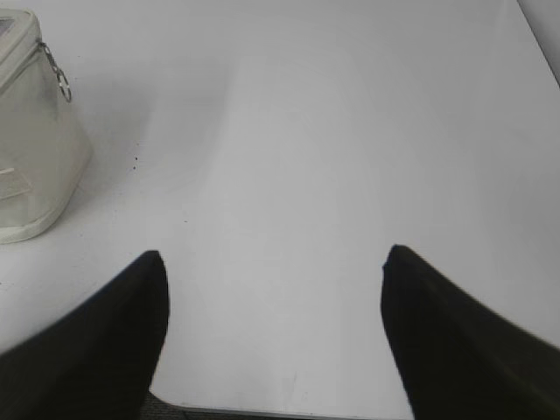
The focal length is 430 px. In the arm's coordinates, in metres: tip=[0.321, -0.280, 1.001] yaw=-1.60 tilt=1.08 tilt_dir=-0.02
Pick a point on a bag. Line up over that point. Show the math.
Bag: at (35, 167)
Going straight down, the gripper lands: below the image
Gap right in the image ≈ -0.189 m
Gap up in the image ≈ 0.175 m
Image right, in the arm's axes = (cos(yaw), sin(yaw)) = (cos(-1.60), sin(-1.60)) = (-0.029, -1.000)
Image up, in the arm's axes = (-sin(yaw), cos(yaw)) = (1.000, -0.029)
Move = gap right × image right + gap up × image up = -0.189 × (-0.029, -1.000) + 0.175 × (1.000, -0.029) = (0.180, 0.184) m
Goal = tip + move = (0.321, -0.280) + (0.180, 0.184) = (0.501, -0.096) m
Length of the move = √(0.180² + 0.184²) = 0.257 m
Lined up before the move (within 0.02 m)? 0.257 ≥ 0.02, so no
